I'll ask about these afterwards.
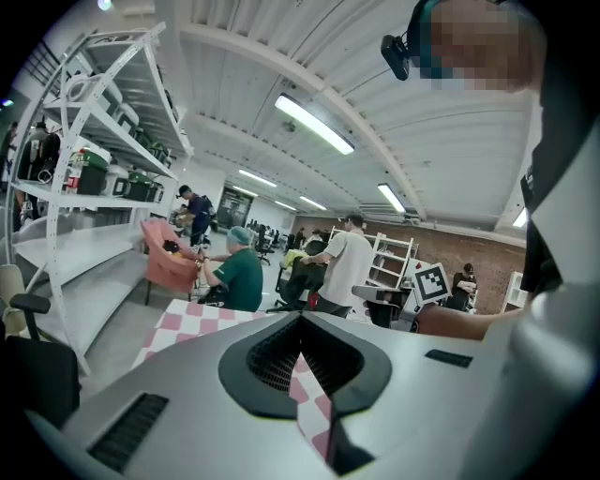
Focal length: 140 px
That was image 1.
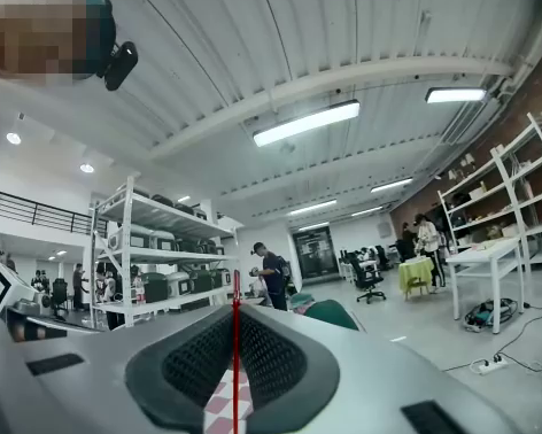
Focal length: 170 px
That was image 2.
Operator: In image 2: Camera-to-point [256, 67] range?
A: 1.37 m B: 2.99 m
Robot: A
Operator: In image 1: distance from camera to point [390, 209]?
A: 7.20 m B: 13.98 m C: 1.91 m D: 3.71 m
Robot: D
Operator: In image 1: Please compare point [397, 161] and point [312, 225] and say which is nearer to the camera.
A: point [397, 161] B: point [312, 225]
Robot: A
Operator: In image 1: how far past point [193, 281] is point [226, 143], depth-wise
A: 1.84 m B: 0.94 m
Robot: A
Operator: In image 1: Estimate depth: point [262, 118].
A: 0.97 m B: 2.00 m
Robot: B
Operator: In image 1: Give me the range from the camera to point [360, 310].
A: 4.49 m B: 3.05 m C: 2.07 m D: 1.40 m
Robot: B
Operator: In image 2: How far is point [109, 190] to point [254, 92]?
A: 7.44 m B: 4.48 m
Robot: A
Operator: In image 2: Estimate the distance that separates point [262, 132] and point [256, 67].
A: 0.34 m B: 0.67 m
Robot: B
